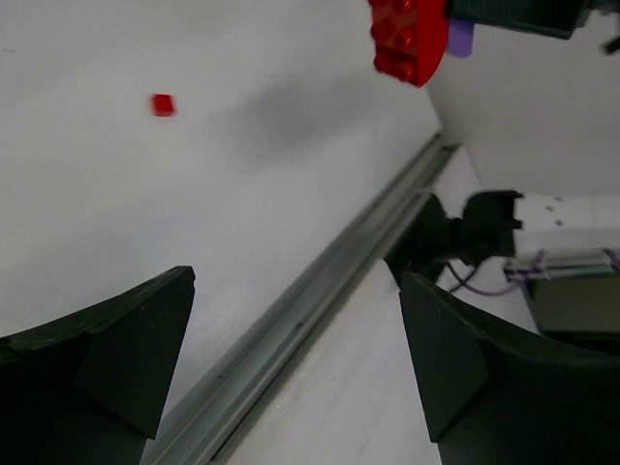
> If an editor dragged the two together until they overlapped, respecting occlusion by depth, which of the red lego at x=410, y=28 or the tiny red brick at x=162, y=102 would get covered?
the tiny red brick
> In the camera view, does sliding the tiny red brick at x=162, y=102 away from the red lego at x=410, y=28 mean moving it right or left?
left
> If a vertical line swept across the image from right to left, which would it hit last: the tiny red brick at x=162, y=102 or the red lego at x=410, y=28?
the tiny red brick
